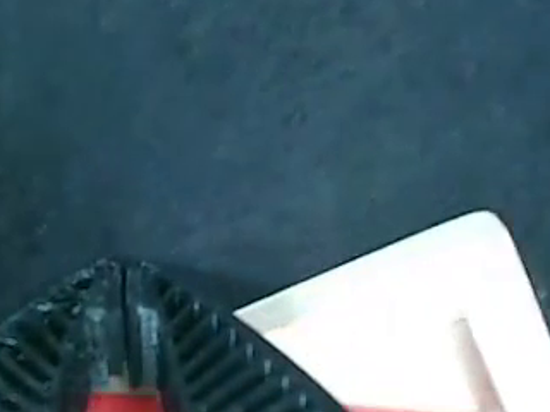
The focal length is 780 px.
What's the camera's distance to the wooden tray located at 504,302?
13 cm
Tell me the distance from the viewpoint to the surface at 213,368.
11 cm
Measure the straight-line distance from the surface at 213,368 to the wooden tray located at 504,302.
5 cm
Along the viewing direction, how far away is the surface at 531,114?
12 cm
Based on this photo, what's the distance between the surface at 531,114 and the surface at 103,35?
6 cm
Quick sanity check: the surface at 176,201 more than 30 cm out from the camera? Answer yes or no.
No
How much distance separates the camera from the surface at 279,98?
12 cm
